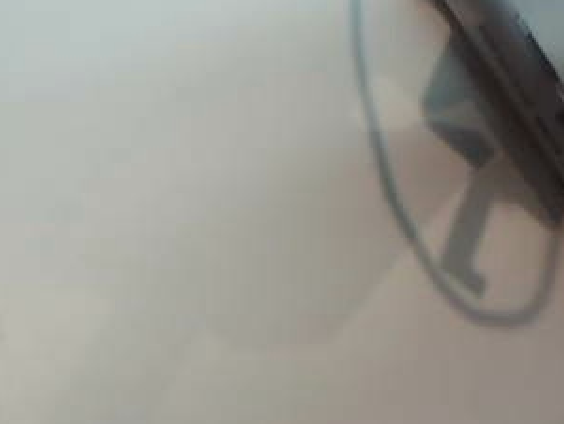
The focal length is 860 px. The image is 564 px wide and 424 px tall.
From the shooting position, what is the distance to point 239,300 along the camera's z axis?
20.8 centimetres

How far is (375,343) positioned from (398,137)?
0.06 metres

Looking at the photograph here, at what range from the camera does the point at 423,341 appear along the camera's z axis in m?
0.24

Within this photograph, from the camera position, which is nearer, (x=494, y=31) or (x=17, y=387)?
(x=17, y=387)

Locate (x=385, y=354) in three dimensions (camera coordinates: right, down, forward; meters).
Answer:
(0.027, 0.037, 0.231)

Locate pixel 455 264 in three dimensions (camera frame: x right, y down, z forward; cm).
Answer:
(4.8, 1.5, 25.0)

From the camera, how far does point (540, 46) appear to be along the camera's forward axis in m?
0.26

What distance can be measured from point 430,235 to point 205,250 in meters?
0.07

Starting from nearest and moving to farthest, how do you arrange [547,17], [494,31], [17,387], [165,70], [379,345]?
[17,387] → [165,70] → [379,345] → [494,31] → [547,17]

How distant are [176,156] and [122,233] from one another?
0.02 meters

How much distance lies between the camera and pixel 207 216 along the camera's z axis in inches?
8.14

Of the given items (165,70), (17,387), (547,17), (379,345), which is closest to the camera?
(17,387)

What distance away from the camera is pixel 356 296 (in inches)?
9.01

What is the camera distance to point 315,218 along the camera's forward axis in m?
0.23

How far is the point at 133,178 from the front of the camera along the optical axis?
0.647 feet

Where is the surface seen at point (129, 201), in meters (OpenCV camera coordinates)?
(-0.035, -0.002, 0.196)

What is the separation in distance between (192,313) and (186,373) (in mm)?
14

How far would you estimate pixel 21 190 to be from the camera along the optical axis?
0.18 meters

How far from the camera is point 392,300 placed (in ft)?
0.77

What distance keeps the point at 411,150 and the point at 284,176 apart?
4.5cm

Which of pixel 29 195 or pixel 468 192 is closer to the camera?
pixel 29 195

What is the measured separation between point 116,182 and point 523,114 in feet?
0.44

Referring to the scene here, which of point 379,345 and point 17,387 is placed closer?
point 17,387
